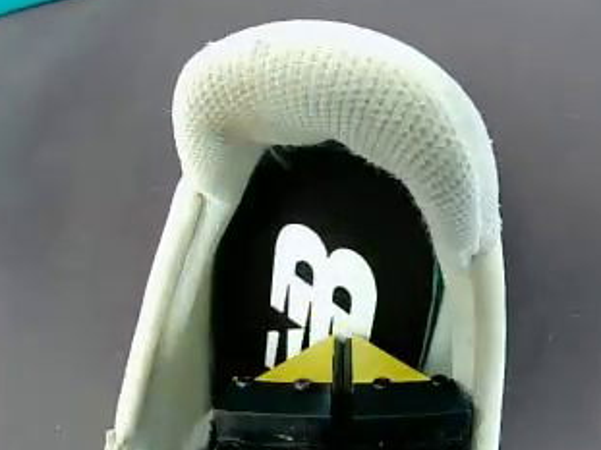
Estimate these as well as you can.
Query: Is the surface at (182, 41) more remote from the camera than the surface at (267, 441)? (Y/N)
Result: Y
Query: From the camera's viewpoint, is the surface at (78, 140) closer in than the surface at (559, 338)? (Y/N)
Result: N
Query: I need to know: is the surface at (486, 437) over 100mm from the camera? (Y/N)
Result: N
